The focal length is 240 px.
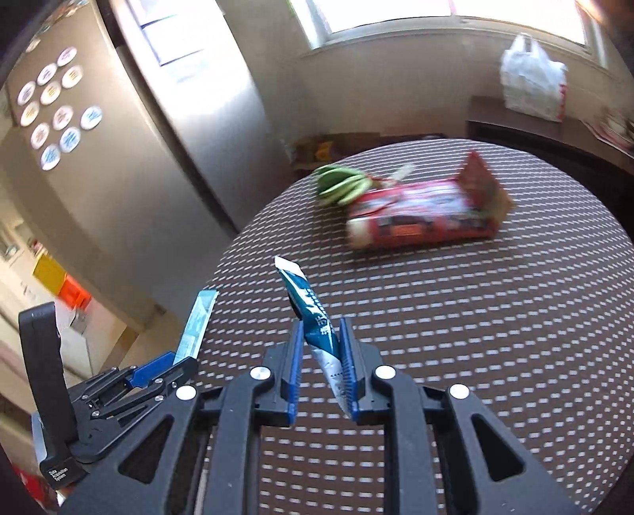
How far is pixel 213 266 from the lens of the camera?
98.2cm

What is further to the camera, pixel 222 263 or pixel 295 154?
pixel 295 154

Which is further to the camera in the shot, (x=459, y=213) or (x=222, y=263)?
(x=222, y=263)

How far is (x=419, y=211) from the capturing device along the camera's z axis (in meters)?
0.230

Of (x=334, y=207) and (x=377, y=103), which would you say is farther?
(x=377, y=103)

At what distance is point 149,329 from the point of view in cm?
133.4

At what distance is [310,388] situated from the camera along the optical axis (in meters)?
0.167

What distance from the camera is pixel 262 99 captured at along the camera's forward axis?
131.6 centimetres

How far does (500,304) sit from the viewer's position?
15.6 cm

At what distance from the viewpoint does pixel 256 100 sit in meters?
0.896

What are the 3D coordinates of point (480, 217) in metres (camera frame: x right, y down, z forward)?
(0.164, -0.048, 0.205)

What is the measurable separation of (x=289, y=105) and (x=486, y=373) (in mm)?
1603

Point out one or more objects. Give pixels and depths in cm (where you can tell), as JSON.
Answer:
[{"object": "green crumpled wrapper", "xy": [341, 184], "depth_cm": 26.1}, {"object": "crumpled teal-and-white wrapper", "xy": [317, 329], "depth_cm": 10.6}, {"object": "white plastic bag", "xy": [533, 79]}, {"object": "red snack box", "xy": [420, 214], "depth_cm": 22.4}]

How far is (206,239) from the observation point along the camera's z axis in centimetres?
92.0

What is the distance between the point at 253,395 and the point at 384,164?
0.357m

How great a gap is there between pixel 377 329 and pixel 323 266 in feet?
0.295

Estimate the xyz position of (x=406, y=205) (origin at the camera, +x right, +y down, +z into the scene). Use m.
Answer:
(0.093, -0.063, 0.244)

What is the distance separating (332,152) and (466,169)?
3.886 ft
